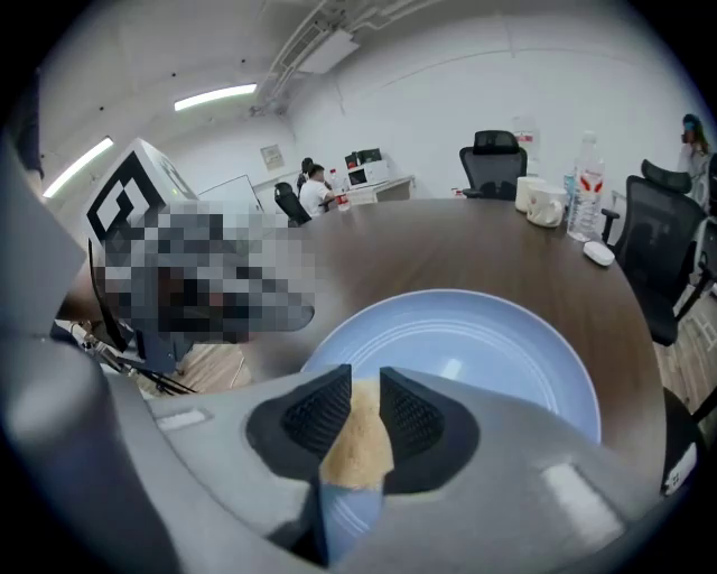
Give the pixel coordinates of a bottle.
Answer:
[589, 169]

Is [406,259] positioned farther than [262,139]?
No

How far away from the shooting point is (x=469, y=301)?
0.169 meters

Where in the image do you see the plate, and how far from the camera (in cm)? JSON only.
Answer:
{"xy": [483, 342], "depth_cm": 14.8}

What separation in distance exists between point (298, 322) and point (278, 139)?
5.245m

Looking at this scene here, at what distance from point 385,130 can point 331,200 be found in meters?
1.626

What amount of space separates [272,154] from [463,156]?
14.266ft

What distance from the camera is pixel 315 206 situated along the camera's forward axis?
6.911 ft

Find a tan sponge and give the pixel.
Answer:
[356,444]

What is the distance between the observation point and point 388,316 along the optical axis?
0.196 meters

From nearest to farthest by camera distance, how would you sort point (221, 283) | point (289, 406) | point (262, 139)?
point (289, 406) < point (221, 283) < point (262, 139)

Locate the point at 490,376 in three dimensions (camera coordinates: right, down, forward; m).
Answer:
(0.119, 0.087, 0.123)

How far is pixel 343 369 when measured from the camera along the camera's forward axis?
0.103 metres

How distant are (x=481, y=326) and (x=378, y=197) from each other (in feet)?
7.056

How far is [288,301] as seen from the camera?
14.1cm

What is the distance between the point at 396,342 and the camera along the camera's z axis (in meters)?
0.183

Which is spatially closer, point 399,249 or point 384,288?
point 384,288

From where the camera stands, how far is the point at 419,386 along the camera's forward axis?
0.250 feet

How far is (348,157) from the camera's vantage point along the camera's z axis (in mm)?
2175

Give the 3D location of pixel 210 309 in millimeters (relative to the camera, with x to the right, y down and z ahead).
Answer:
(-112, 21, 100)
